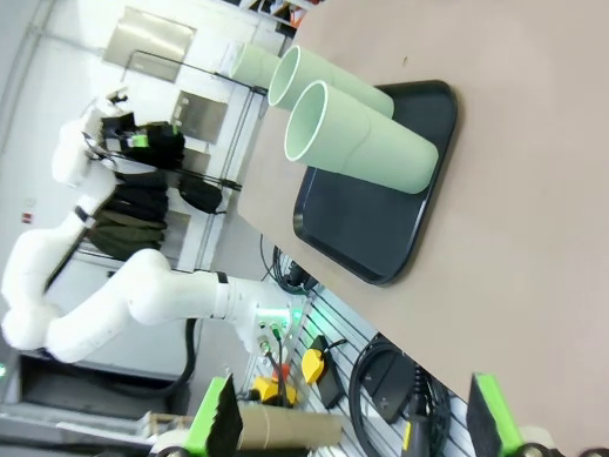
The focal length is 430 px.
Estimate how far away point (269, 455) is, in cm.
66.6
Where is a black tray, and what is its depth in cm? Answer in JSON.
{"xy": [361, 223], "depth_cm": 58.0}
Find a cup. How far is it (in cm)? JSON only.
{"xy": [336, 135], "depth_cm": 39.0}
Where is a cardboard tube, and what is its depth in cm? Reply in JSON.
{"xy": [271, 427], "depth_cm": 69.0}
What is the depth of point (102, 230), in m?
3.571
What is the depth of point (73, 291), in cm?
384.2
